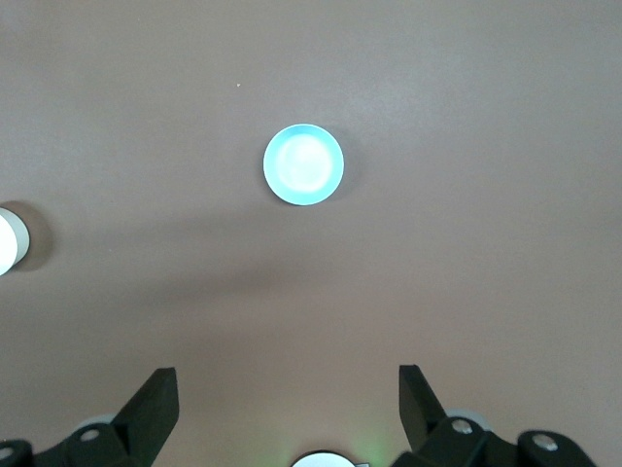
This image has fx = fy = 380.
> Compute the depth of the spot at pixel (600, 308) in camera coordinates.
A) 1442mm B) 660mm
B)
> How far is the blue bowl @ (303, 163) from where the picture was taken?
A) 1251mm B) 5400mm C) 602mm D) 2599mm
C)
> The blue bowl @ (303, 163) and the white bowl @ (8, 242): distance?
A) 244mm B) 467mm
B)
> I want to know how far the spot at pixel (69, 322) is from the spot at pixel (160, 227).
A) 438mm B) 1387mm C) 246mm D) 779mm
C)
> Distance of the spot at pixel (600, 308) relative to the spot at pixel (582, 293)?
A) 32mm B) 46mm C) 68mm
B)
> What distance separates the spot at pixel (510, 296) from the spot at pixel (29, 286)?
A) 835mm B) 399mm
A)
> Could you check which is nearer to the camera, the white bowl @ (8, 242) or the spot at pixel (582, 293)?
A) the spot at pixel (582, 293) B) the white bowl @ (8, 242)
B)
